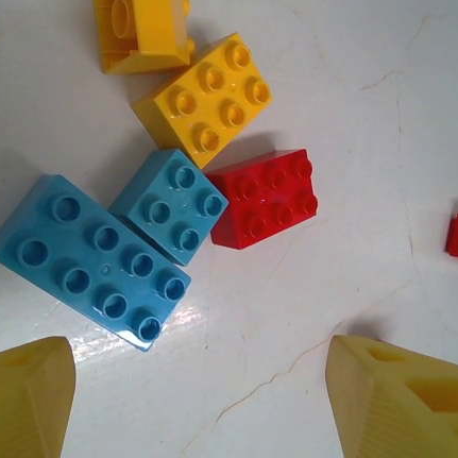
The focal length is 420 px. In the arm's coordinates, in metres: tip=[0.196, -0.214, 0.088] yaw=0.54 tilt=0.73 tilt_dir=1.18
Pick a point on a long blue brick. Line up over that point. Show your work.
Long blue brick: pixel (91, 260)
Where the gripper would land: (108, 306)
Offset right in the image ~ -0.005 m
Offset up in the image ~ 0.016 m
Image right, in the arm's axes = (cos(yaw), sin(yaw)) = (cos(0.54), sin(0.54)) = (0.858, 0.514)
Image up, in the arm's axes = (-sin(yaw), cos(yaw)) = (-0.514, 0.858)
Move = offset right * image right + offset up * image up = -0.005 * (0.858, 0.514) + 0.016 * (-0.514, 0.858) = (-0.013, 0.011) m
Goal = tip + move = (0.196, -0.214) + (-0.013, 0.011) = (0.183, -0.203) m
Length of the move = sqrt((-0.013)**2 + 0.011**2) = 0.017 m
Lined up to begin with (within 0.02 m)? 0.017 < 0.02, so yes
